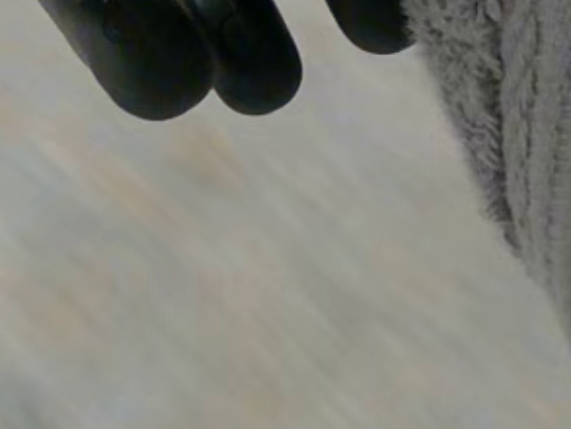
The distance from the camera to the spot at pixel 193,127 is 53.3 cm.
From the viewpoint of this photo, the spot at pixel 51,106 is 53.5 cm away.
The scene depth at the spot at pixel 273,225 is 53.0 cm.
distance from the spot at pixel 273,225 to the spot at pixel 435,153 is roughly 12.2 cm
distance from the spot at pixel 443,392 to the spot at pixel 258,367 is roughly 12.5 cm
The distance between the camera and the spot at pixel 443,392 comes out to 52.1 cm.
